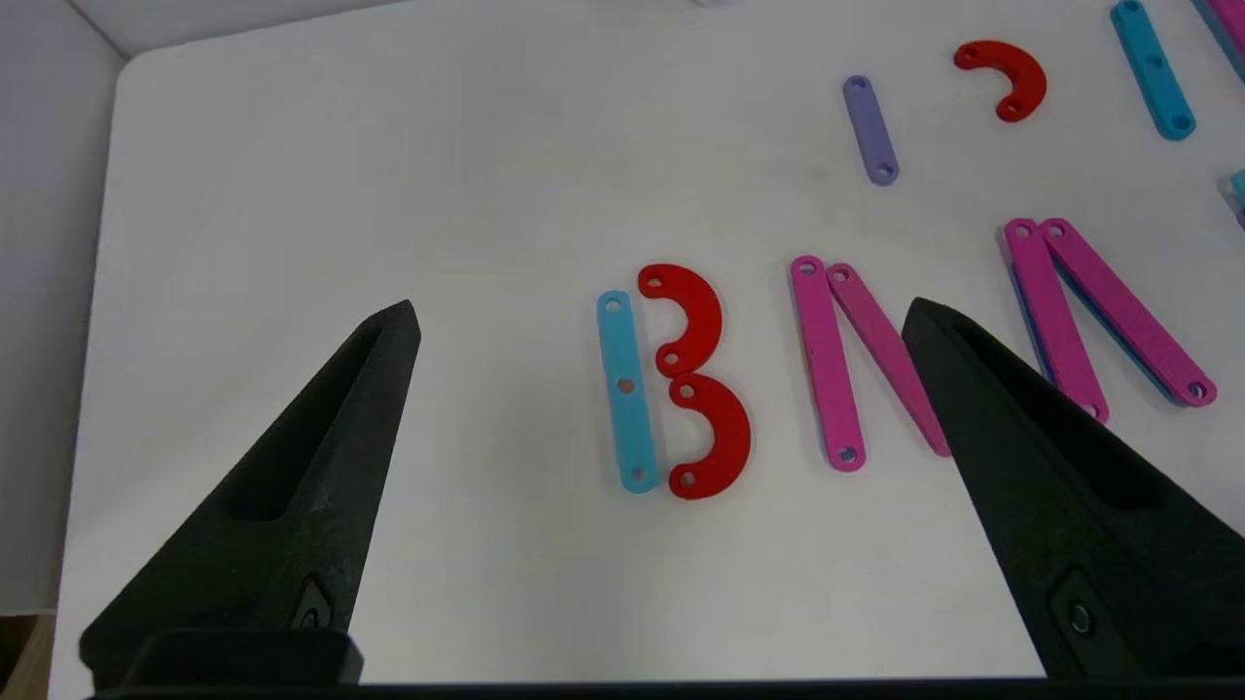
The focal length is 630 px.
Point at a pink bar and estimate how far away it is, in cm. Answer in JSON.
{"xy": [814, 302], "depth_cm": 37.0}
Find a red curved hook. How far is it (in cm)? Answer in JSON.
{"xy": [983, 54], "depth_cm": 44.0}
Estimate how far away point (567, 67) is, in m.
0.467
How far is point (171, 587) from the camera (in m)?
0.066
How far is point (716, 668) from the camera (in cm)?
31.4
